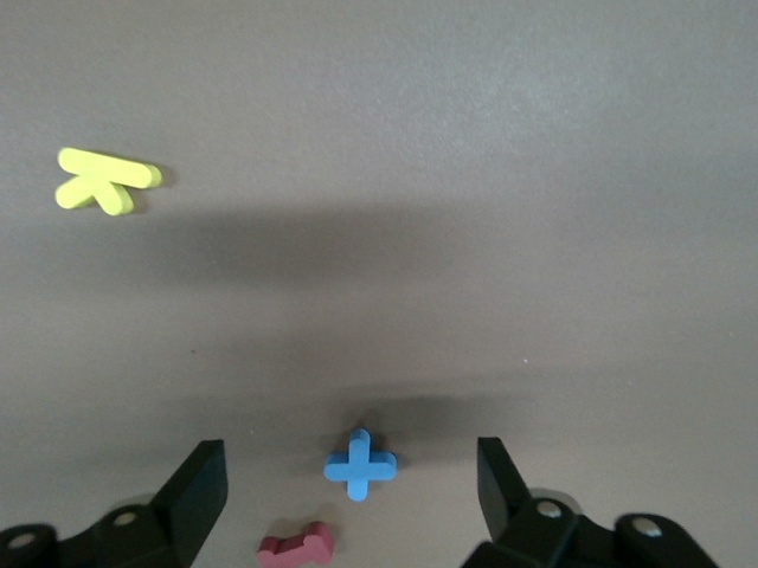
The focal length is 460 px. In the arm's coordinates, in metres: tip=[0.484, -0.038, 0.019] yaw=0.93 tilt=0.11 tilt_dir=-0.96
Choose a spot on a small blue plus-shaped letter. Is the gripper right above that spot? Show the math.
Small blue plus-shaped letter: at (361, 465)
Spot straight below the gripper: (357, 414)
Gap right in the picture ≈ 0.002 m
Gap up in the picture ≈ -0.020 m
Picture right, in the arm's axes = (cos(yaw), sin(yaw)) = (cos(0.93), sin(0.93)) = (0.598, 0.802)
Picture up, in the arm's axes = (-sin(yaw), cos(yaw)) = (-0.802, 0.598)
Move = gap right × picture right + gap up × picture up = 0.002 × (0.598, 0.802) + (-0.020) × (-0.802, 0.598) = (0.017, -0.010) m
Goal = tip + move = (0.484, -0.038) + (0.017, -0.010) = (0.501, -0.048) m
Length of the move = √(0.017² + (-0.010)²) = 0.01972 m
Lined up (within 0.02 m)? 0.01972 < 0.02, so yes
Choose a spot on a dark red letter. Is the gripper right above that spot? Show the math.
Dark red letter: at (297, 546)
Spot straight below the gripper: (357, 414)
Gap right in the picture ≈ -0.027 m
Gap up in the picture ≈ -0.061 m
Picture right, in the arm's axes = (cos(yaw), sin(yaw)) = (cos(0.93), sin(0.93)) = (0.598, 0.802)
Picture up, in the arm's axes = (-sin(yaw), cos(yaw)) = (-0.802, 0.598)
Move = gap right × picture right + gap up × picture up = -0.027 × (0.598, 0.802) + (-0.061) × (-0.802, 0.598) = (0.033, -0.058) m
Goal = tip + move = (0.484, -0.038) + (0.033, -0.058) = (0.517, -0.096) m
Length of the move = √(0.033² + (-0.058)²) = 0.067 m
Lined up (within 0.02 m)? 0.067 ≥ 0.02, so no
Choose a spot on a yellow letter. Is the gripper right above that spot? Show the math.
Yellow letter: at (102, 185)
Spot straight below the gripper: (357, 414)
Gap right in the picture ≈ -0.088 m
Gap up in the picture ≈ 0.095 m
Picture right, in the arm's axes = (cos(yaw), sin(yaw)) = (cos(0.93), sin(0.93)) = (0.598, 0.802)
Picture up, in the arm's axes = (-sin(yaw), cos(yaw)) = (-0.802, 0.598)
Move = gap right × picture right + gap up × picture up = -0.088 × (0.598, 0.802) + 0.095 × (-0.802, 0.598) = (-0.129, -0.014) m
Goal = tip + move = (0.484, -0.038) + (-0.129, -0.014) = (0.355, -0.052) m
Length of the move = √((-0.129)² + (-0.014)²) = 0.130 m
Lined up (within 0.02 m)? 0.130 ≥ 0.02, so no
